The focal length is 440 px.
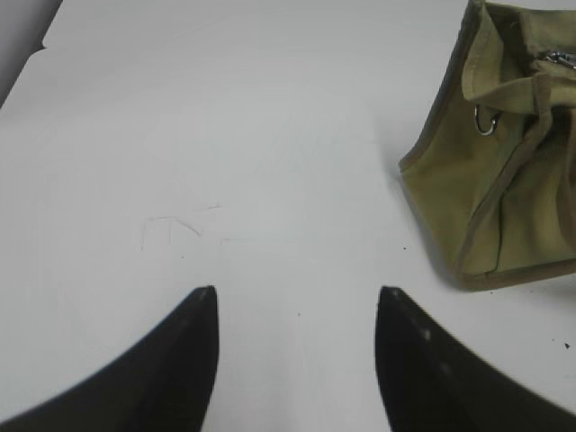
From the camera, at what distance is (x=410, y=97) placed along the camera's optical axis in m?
0.59

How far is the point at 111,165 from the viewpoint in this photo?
0.51 m

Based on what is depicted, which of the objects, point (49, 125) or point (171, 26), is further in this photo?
point (171, 26)

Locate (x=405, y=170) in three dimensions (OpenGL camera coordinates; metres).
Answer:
(0.119, 0.031, -0.448)

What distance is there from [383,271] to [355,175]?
0.13m

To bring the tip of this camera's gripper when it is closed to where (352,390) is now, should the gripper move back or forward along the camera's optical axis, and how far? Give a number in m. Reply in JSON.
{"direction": "forward", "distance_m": 0.224}

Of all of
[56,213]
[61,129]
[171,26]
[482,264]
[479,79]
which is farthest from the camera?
[171,26]

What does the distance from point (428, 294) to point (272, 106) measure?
316mm

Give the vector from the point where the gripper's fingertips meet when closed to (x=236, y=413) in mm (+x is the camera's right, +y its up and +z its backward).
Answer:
(-41, -123, -213)

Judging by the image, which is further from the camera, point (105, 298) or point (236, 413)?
point (105, 298)

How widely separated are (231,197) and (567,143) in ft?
1.01

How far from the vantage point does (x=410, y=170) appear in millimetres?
440

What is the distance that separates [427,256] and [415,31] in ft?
1.44

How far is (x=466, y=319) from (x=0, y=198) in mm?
483

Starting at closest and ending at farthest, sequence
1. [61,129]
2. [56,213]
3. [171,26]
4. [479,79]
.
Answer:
[479,79], [56,213], [61,129], [171,26]

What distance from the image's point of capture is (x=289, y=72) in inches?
25.05

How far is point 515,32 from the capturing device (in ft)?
0.97

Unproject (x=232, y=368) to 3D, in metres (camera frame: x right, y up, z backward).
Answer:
(-0.044, -0.134, -0.356)

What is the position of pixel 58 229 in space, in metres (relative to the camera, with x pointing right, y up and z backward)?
(-0.232, -0.029, -0.452)

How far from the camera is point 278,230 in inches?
17.54

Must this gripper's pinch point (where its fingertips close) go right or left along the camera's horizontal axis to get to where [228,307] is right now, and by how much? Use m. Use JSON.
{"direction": "left", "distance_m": 0.055}

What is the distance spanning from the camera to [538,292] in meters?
0.40

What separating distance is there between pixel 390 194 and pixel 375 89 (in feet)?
0.64

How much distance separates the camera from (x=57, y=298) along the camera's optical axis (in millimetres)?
400

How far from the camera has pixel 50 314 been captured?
38.9cm

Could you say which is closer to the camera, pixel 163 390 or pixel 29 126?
pixel 163 390

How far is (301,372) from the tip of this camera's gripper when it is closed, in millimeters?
254
